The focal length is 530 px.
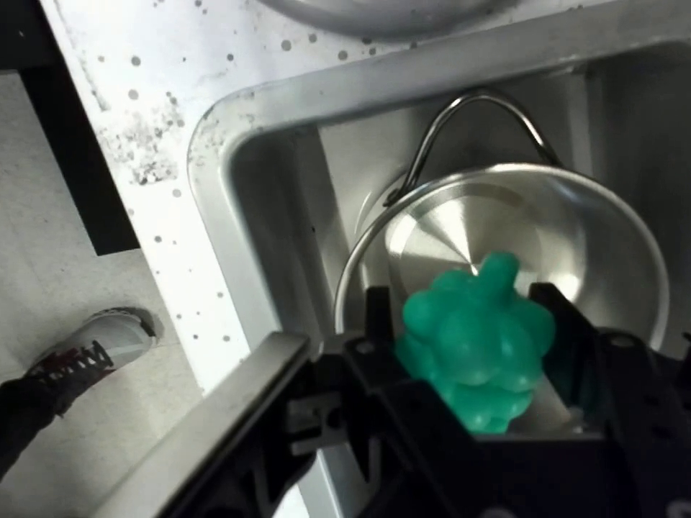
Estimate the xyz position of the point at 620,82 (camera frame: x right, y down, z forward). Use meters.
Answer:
(0.103, -0.067, 0.194)

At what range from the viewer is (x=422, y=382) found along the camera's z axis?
104 millimetres

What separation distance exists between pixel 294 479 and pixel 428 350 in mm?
57

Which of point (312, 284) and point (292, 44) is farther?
point (312, 284)

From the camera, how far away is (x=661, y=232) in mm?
197

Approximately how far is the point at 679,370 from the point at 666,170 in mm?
93

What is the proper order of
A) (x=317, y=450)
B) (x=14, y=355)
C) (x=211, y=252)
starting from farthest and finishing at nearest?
(x=14, y=355) > (x=211, y=252) > (x=317, y=450)

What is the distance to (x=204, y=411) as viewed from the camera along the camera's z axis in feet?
0.313

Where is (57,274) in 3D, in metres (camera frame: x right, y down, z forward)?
(-0.435, 0.024, 0.829)

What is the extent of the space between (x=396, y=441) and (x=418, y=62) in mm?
114

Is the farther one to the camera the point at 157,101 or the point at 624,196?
the point at 624,196

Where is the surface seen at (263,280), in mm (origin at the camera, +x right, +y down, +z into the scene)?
(-30, 8, 196)

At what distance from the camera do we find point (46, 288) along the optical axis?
0.840 m

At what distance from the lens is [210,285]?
20.0 centimetres

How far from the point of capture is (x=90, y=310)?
2.799 ft

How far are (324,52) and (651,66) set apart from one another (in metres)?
0.110

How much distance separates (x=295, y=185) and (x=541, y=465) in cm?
16.5

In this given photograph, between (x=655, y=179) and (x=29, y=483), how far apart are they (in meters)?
1.157

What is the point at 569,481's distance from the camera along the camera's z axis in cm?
7.7

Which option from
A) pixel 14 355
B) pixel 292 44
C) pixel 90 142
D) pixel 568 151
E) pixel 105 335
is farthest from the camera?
pixel 14 355

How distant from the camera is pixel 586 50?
0.153 m

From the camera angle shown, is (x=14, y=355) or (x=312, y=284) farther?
(x=14, y=355)

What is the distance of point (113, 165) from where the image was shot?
0.605ft
